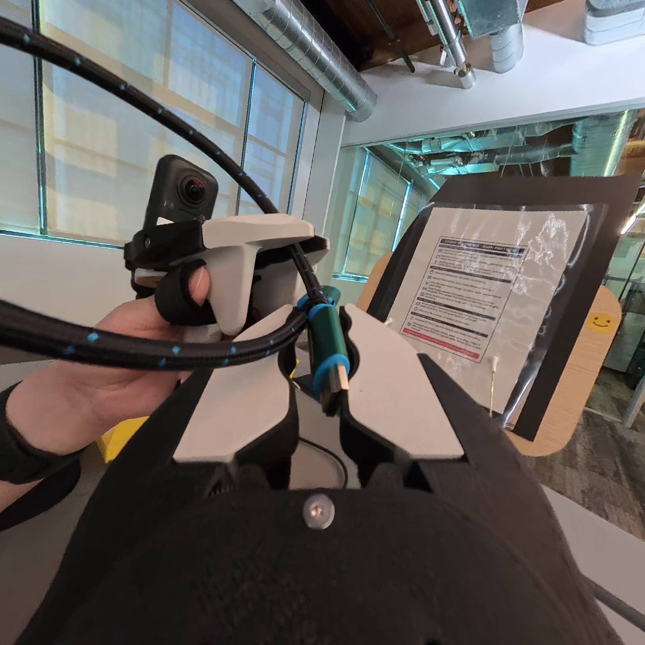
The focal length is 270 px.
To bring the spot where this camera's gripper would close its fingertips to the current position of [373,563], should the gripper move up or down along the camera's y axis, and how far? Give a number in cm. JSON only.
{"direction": "down", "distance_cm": 4.6}

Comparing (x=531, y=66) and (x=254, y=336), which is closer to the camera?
(x=254, y=336)

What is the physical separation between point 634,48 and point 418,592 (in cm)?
324.5

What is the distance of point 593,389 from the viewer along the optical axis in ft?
12.623

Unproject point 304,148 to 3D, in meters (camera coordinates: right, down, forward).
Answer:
(-0.220, -2.173, 3.375)

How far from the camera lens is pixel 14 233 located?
6.224 ft

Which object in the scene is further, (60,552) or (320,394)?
(60,552)

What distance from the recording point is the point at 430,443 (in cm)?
6.6

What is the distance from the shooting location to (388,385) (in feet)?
0.271

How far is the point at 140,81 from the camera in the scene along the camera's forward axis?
2.172m

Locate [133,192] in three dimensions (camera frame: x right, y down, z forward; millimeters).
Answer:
(-1634, -1122, 2344)

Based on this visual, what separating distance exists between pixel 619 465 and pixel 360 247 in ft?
13.423

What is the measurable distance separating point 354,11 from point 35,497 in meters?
4.139

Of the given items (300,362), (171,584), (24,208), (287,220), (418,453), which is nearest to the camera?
(171,584)

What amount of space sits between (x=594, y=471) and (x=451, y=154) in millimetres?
3892

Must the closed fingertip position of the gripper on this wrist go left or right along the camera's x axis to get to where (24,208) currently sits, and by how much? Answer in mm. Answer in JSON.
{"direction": "left", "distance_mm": 2110}

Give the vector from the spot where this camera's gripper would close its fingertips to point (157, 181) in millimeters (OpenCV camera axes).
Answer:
(-125, -102, 62)

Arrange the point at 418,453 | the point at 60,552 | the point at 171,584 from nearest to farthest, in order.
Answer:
the point at 171,584 < the point at 418,453 < the point at 60,552

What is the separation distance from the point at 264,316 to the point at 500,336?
34.3 centimetres

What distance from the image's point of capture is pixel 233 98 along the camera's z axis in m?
2.693

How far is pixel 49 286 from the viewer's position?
2073mm

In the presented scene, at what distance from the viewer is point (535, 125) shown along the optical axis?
2.731m

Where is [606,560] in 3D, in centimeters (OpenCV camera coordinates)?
(36.9, 30.9, 35.1)

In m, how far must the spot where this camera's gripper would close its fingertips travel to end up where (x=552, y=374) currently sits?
0.346

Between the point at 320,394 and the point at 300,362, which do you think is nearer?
the point at 320,394

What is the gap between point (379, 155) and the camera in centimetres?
441.6

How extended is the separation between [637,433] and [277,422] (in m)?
4.136
